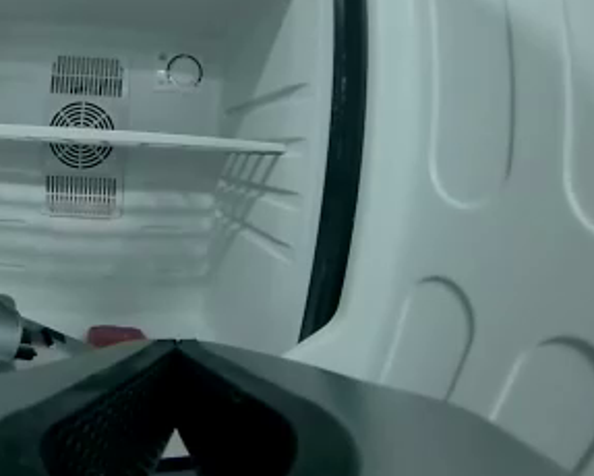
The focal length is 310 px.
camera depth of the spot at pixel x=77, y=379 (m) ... 0.069
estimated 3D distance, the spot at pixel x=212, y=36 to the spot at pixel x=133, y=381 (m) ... 0.363
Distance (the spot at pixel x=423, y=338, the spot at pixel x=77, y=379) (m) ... 0.139
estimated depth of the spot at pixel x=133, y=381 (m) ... 0.079
